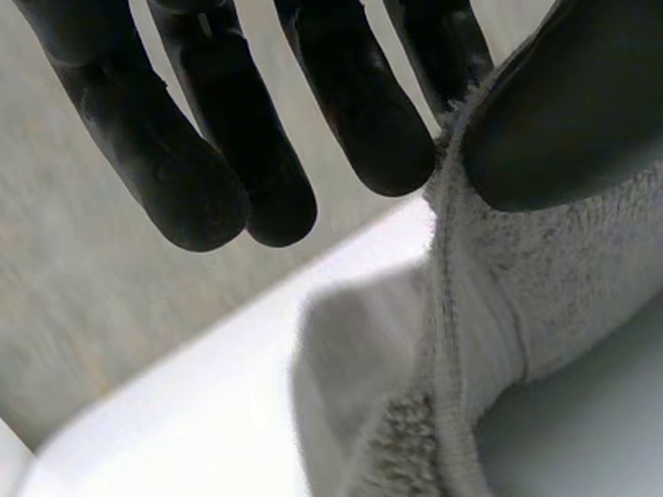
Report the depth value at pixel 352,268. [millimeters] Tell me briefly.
It's about 608 millimetres away.
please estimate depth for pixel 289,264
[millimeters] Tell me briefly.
Looks like 661 millimetres.
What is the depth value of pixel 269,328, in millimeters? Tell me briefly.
Maybe 590 millimetres.
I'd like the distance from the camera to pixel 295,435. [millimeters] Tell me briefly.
It's 432 millimetres away.
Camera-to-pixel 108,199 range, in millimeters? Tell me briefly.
It's 614 millimetres away.
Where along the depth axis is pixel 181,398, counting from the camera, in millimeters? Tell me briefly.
About 559 millimetres from the camera.
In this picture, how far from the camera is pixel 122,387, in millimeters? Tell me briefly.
643 millimetres, roughly.
